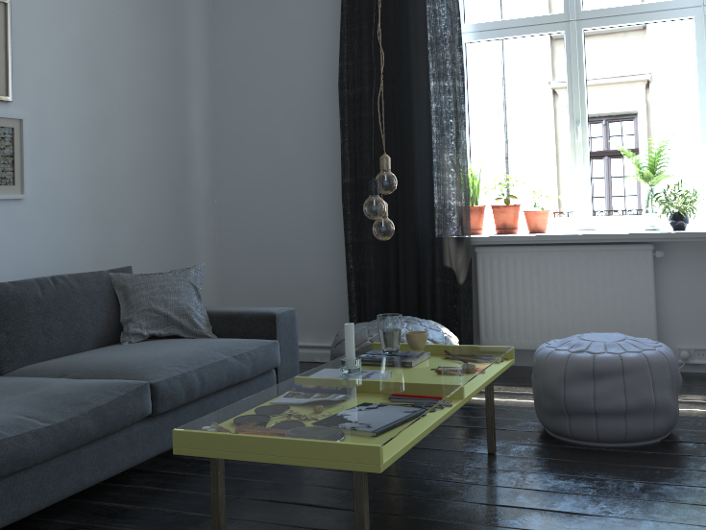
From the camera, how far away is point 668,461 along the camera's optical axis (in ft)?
10.4

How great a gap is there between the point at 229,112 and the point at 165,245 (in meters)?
1.02

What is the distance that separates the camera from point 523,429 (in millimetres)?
3674

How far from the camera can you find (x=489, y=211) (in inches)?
213

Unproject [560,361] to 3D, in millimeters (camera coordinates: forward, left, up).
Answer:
(3443, -835, -385)

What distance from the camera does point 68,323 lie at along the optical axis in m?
3.82

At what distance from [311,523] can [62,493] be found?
0.80 m

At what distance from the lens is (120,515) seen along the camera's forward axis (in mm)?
2905

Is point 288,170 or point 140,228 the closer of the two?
point 140,228

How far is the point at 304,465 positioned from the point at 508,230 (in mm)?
3130

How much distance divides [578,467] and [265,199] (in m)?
2.97

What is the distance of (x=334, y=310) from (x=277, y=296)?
1.36 feet

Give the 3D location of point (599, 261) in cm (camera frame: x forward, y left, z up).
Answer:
(470, -138, 2)

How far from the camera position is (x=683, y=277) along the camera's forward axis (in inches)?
182

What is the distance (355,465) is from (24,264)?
2.63 meters

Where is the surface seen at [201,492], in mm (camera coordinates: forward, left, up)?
(3086, 527, -784)

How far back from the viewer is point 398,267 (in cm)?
500

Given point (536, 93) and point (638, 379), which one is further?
point (536, 93)

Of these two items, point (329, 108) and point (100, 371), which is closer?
point (100, 371)

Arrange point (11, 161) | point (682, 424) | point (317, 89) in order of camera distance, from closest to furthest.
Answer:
point (682, 424), point (11, 161), point (317, 89)

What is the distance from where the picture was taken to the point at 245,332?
414 cm

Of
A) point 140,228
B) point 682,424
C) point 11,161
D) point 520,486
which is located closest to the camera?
point 520,486

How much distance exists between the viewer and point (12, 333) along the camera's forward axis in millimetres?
3566
